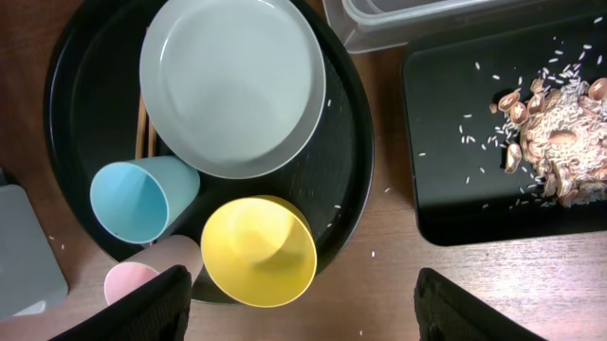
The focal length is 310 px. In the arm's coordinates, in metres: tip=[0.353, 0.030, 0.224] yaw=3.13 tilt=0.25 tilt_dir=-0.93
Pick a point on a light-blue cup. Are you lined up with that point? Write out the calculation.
Light-blue cup: at (144, 189)
Spot straight below the gripper: (336, 153)
Gap right in the picture ≈ -0.202 m
Gap up in the picture ≈ -0.042 m
Picture right, in the arm's axes = (cos(yaw), sin(yaw)) = (cos(3.13), sin(3.13)) = (-1.000, 0.012)
Picture up, in the arm's axes = (-sin(yaw), cos(yaw)) = (-0.012, -1.000)
Move = gap right × picture right + gap up × picture up = -0.202 × (-1.000, 0.012) + (-0.042) × (-0.012, -1.000) = (0.203, 0.040) m
Goal = tip + move = (0.353, 0.030) + (0.203, 0.040) = (0.556, 0.070) m
Distance to move = √(0.203² + 0.040²) = 0.207 m
Lined up (within 0.02 m)? 0.207 ≥ 0.02, so no
